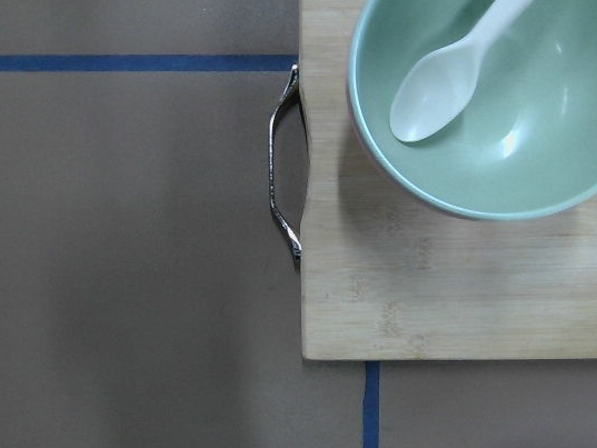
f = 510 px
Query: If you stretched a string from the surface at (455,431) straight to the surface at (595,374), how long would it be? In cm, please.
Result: The vector from the surface at (455,431) to the surface at (595,374) has a length of 9.3 cm.
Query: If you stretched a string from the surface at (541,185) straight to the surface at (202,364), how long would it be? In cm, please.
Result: The vector from the surface at (541,185) to the surface at (202,364) has a length of 21.7 cm.
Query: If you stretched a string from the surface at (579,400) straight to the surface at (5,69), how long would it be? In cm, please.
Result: The vector from the surface at (579,400) to the surface at (5,69) has a length of 41.0 cm.
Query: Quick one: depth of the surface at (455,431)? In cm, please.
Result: From the lens, the surface at (455,431) is about 31.8 cm away.
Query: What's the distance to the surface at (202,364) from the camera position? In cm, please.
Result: The depth of the surface at (202,364) is 31.8 cm.
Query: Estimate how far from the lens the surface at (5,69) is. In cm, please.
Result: Seen from the camera, the surface at (5,69) lies at a depth of 31.7 cm.
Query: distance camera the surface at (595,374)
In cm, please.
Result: The camera's distance to the surface at (595,374) comes out to 31.7 cm.
